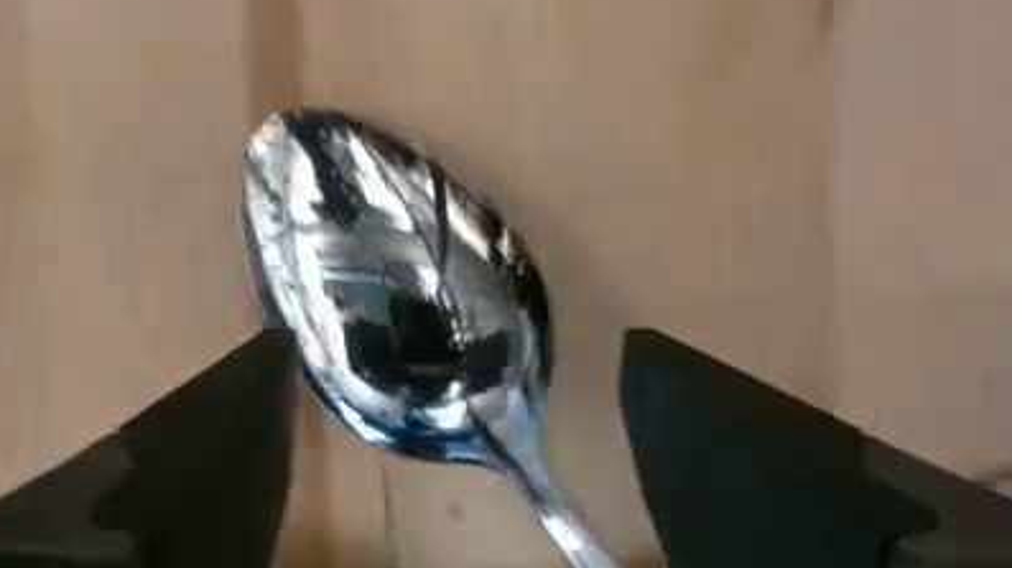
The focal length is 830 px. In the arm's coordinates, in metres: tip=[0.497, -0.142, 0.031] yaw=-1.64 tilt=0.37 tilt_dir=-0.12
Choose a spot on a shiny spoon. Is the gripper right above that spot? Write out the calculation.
Shiny spoon: at (398, 294)
Spot straight below the gripper: (455, 346)
Offset right in the picture ≈ -0.009 m
Offset up in the picture ≈ 0.007 m
Picture right, in the arm's axes = (cos(yaw), sin(yaw)) = (cos(-1.64), sin(-1.64)) = (-0.069, -0.998)
Picture up, in the arm's axes = (-sin(yaw), cos(yaw)) = (0.998, -0.069)
Move = offset right × picture right + offset up × picture up = -0.009 × (-0.069, -0.998) + 0.007 × (0.998, -0.069) = (0.008, 0.008) m
Target = tip + move = (0.497, -0.142) + (0.008, 0.008) = (0.505, -0.134) m
Distance to move = √(0.008² + 0.008²) = 0.011 m
Lined up (within 0.02 m)? 0.011 < 0.02, so yes
